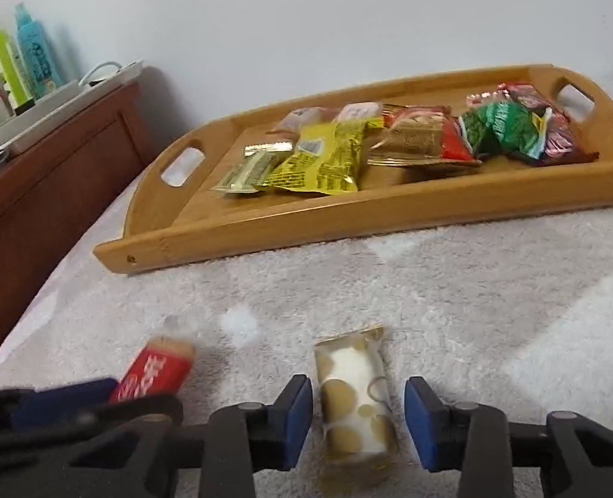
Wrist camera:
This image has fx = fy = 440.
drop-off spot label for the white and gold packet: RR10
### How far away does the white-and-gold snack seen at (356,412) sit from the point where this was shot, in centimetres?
about 13.5 cm

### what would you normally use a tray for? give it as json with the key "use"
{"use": "carrying and serving things"}

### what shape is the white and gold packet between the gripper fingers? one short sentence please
it's roughly a long, narrow rectangle.

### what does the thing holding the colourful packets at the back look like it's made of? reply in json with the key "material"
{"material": "wood"}

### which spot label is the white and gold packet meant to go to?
spot RR10

